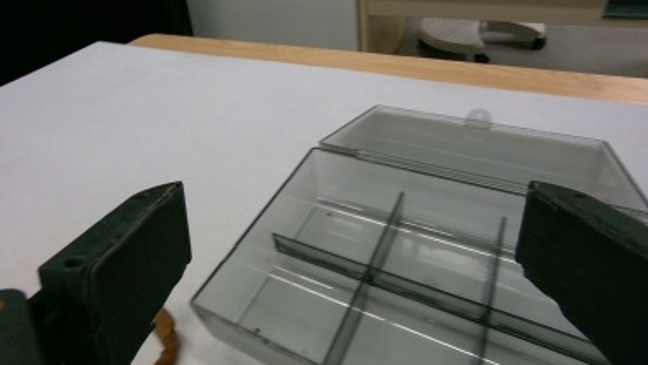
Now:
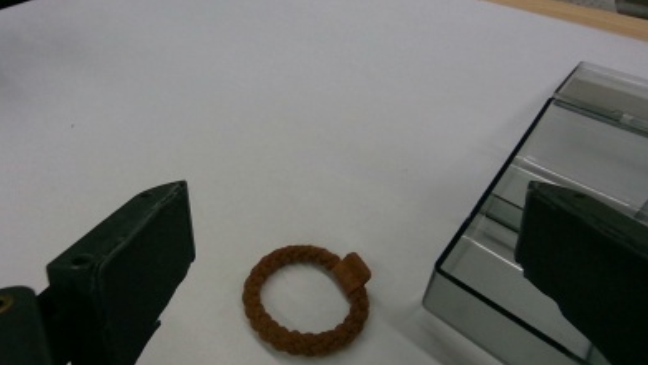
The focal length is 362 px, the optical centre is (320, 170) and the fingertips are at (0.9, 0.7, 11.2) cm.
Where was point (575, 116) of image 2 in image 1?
[332, 157]
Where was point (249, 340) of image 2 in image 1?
out of view
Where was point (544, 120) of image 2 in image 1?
[308, 164]
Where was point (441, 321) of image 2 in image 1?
[236, 349]
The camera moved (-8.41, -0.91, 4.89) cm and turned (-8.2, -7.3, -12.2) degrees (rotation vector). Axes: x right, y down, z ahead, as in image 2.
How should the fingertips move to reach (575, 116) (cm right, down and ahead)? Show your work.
In image 1: (332, 157)
Lens distortion: small
With the camera's turn undone = (332, 157) rotated by (8.2, 7.3, 12.2) degrees = (387, 112)
Disparity in x = 387 − 575 = -188 px
Pixels from centre = 387 − 320 = 67 px
Depth = (focal length × move right − pixels from centre × move ahead) ÷ disparity = (362 × (-8.41) − 67 × 4.89) ÷ (-188) = (-3044.42 − 327.63) ÷ (-188) = -3372.05 ÷ (-188) = 17.9 cm
Right of the camera ≈ 12.8 cm
Down from the camera ≈ -2.7 cm
From the fingertips = (right, down, depth) − fingertips = (12.8, -2.7, 17.9) − (0.9, 0.7, 11.2) = (11.9, -3.4, 6.7) cm
Between the fingers? no
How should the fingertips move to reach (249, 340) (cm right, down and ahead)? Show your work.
In image 1: out of view, so can't triangulate
Estimated depth ≈ 15.1 cm
Right of the camera = (x − centre x) × depth ÷ focal length = (249 − 320) × 15.1 ÷ 362 = -3.0 cm
Down from the camera = (y − centre y) × depth ÷ focal length = (340 − 170) × 15.1 ÷ 362 = 7.1 cm
From the fingertips = (right, down, depth) − fingertips = (-3.0, 7.1, 15.1) − (0.9, 0.7, 11.2) = (-3.9, 6.4, 3.9) cm
Between the fingers? no
